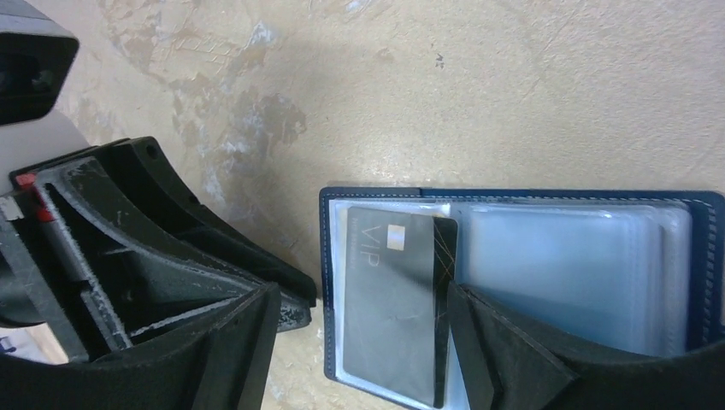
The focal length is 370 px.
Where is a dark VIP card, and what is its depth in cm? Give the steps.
Position in the image: (393, 316)
Edges: (388, 389), (402, 212)
Size in pixels = √((402 - 388)² + (389 - 212)²) = 178 px
Physical size ≈ 8.5 cm
Distance from the camera = focal length · physical size / size in pixels = 370 · 8.5 / 178 = 17.7 cm
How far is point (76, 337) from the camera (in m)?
0.156
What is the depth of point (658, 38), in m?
0.122
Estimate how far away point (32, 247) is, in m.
0.145
